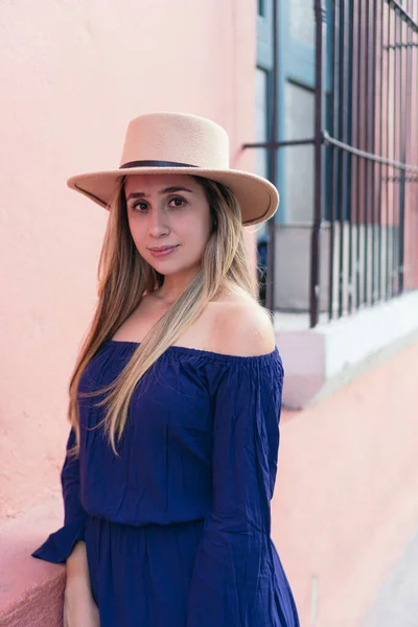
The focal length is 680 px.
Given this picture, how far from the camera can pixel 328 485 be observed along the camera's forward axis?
11.3 ft

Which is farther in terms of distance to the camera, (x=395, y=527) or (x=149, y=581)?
(x=395, y=527)

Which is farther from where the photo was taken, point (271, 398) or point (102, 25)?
point (102, 25)

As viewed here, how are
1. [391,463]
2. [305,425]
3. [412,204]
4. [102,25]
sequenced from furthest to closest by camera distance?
[412,204] → [391,463] → [305,425] → [102,25]

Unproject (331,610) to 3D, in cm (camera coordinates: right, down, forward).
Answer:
(64, 156, 356)

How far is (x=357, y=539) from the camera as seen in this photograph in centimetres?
390

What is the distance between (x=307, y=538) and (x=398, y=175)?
3.42 m

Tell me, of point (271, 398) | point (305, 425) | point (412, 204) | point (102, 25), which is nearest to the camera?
point (271, 398)

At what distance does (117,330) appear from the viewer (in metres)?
1.73

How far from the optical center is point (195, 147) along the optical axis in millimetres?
1570

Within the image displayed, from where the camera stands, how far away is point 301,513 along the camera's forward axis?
3.13m

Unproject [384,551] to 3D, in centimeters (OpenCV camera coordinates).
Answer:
(111, 150, 430)

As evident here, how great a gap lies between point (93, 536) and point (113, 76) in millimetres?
1548

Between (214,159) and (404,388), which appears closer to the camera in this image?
(214,159)

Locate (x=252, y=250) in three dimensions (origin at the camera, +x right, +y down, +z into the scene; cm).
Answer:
(22, -32, 344)

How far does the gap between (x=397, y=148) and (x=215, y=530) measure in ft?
15.5

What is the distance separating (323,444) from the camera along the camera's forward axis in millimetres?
3367

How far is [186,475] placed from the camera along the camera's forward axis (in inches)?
59.5

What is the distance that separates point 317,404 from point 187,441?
6.24 ft

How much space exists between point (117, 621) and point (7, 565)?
0.37 m

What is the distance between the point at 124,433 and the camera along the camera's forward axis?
5.00 feet

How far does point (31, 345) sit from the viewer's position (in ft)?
6.90

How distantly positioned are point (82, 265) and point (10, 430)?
596mm
